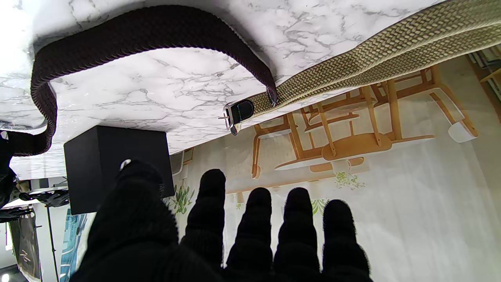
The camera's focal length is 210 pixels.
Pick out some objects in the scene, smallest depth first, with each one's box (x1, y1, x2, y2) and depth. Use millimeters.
1. dark brown braided belt: [8, 5, 277, 156], 156 mm
2. beige braided belt: [223, 0, 501, 134], 207 mm
3. black box: [64, 126, 174, 215], 371 mm
4. wooden chair: [371, 65, 478, 143], 508 mm
5. wooden bookshelf: [465, 55, 501, 123], 512 mm
6. green potted plant: [334, 172, 366, 190], 608 mm
7. wooden chair: [275, 87, 391, 170], 608 mm
8. wooden chair: [303, 91, 367, 132], 637 mm
9. wooden chair: [300, 108, 360, 134], 673 mm
10. wooden chair: [251, 115, 291, 179], 726 mm
11. green potted plant: [167, 179, 195, 215], 943 mm

